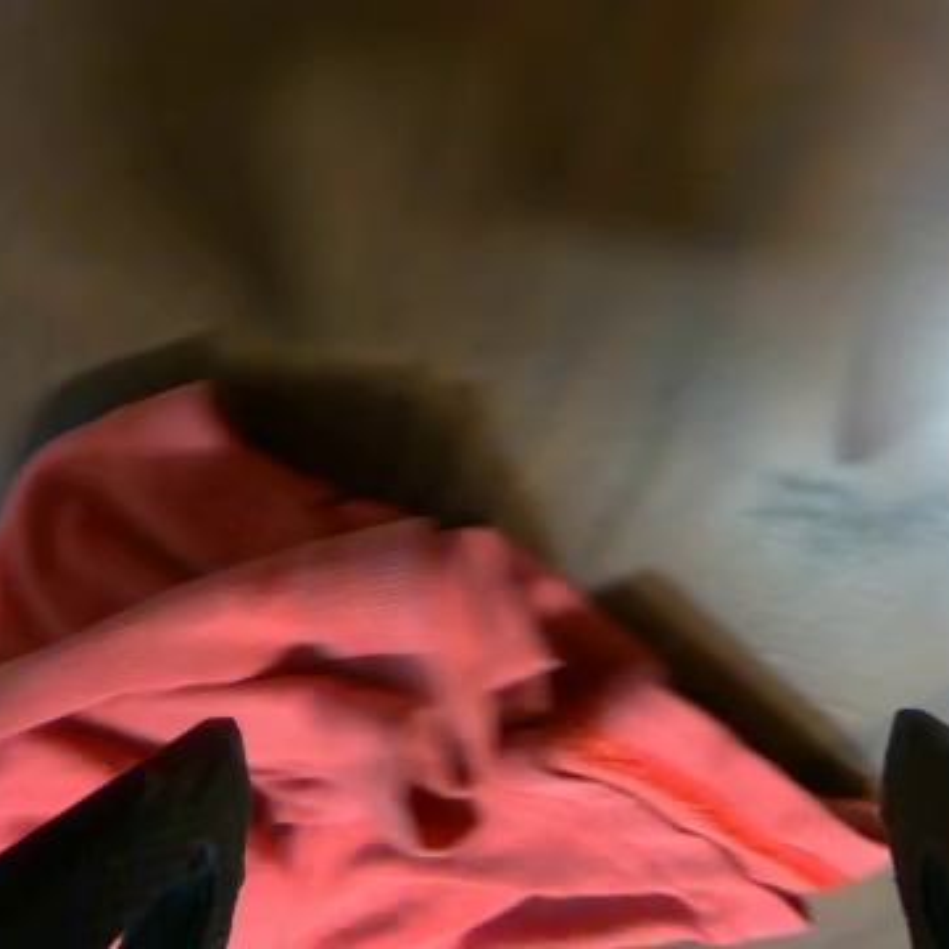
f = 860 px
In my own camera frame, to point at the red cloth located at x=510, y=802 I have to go down.
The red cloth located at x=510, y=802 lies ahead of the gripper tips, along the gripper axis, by 0.034 meters.
